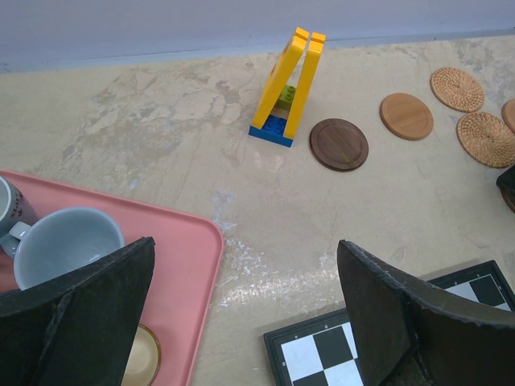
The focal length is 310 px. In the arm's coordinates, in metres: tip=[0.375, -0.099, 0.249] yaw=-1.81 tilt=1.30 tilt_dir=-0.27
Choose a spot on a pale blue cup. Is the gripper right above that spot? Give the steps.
Pale blue cup: at (72, 237)
Where the gripper would land: (231, 307)
Gap right in the image: about -0.156 m
Gap up in the image: about 0.055 m
Image right, in the arm's axes = (cos(yaw), sin(yaw)) = (cos(-1.81), sin(-1.81)) = (-0.237, -0.972)
Image up, in the arm's axes = (-sin(yaw), cos(yaw)) = (0.972, -0.237)
Move = gap right * image right + gap up * image up = -0.156 * (-0.237, -0.972) + 0.055 * (0.972, -0.237) = (0.090, 0.139) m
Goal = tip + move = (0.375, -0.099) + (0.090, 0.139) = (0.465, 0.040) m
Length of the move = sqrt(0.090^2 + 0.139^2) = 0.166 m
Lined up (within 0.02 m)? 0.166 >= 0.02, so no
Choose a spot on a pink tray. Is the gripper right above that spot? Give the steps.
Pink tray: at (188, 240)
Where the gripper would land: (231, 307)
Gap right in the image: about -0.053 m
Gap up in the image: about 0.075 m
Image right, in the arm's axes = (cos(yaw), sin(yaw)) = (cos(-1.81), sin(-1.81)) = (-0.237, -0.972)
Image up, in the arm's axes = (-sin(yaw), cos(yaw)) = (0.972, -0.237)
Move = gap right * image right + gap up * image up = -0.053 * (-0.237, -0.972) + 0.075 * (0.972, -0.237) = (0.085, 0.034) m
Goal = tip + move = (0.375, -0.099) + (0.085, 0.034) = (0.460, -0.065) m
Length of the move = sqrt(0.085^2 + 0.034^2) = 0.092 m
Lined up (within 0.02 m)? 0.092 >= 0.02, so no
